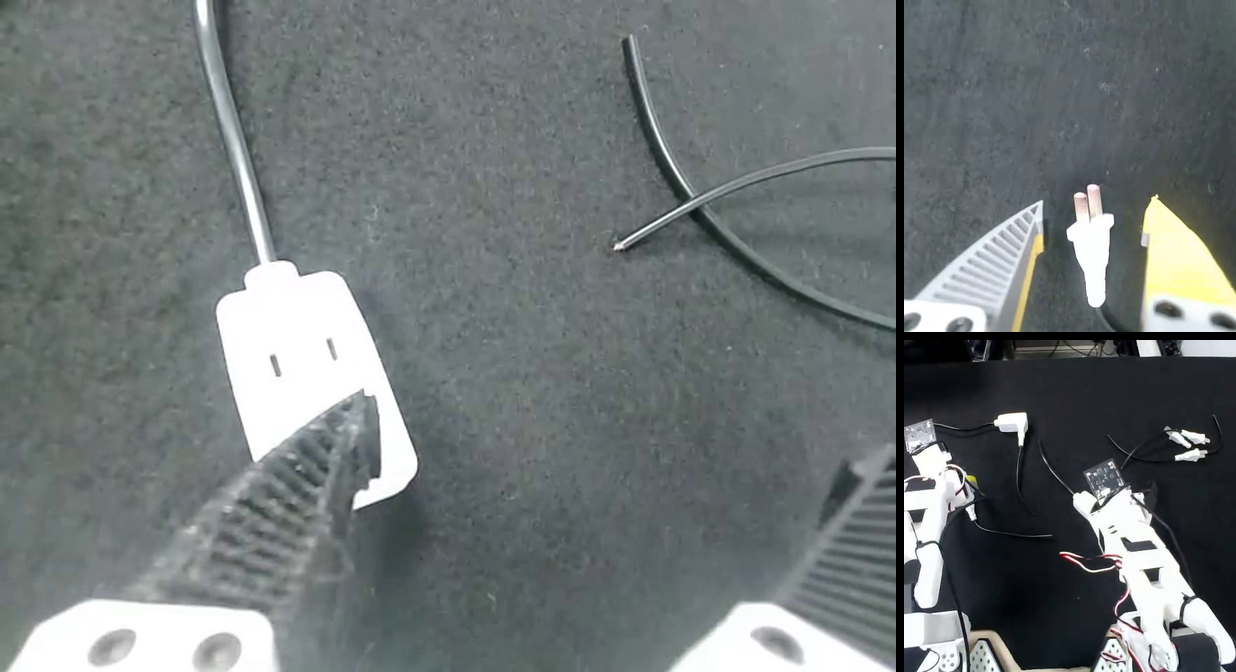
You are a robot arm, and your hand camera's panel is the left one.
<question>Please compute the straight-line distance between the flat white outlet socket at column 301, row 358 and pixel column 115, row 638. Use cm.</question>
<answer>6.6</answer>
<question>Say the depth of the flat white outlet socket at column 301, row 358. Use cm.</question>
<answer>12.9</answer>
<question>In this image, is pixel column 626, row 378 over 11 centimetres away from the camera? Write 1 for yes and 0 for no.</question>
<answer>1</answer>
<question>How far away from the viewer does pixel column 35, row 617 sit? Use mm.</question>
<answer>124</answer>
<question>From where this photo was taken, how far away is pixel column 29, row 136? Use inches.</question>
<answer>5.8</answer>
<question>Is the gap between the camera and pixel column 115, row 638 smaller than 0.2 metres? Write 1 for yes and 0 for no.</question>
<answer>1</answer>
